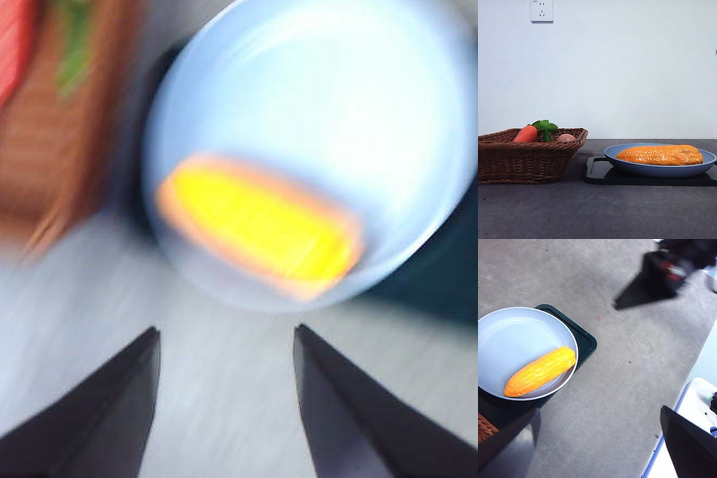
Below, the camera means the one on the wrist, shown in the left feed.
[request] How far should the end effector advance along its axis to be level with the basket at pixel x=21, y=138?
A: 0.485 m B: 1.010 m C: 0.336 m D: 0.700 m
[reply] C
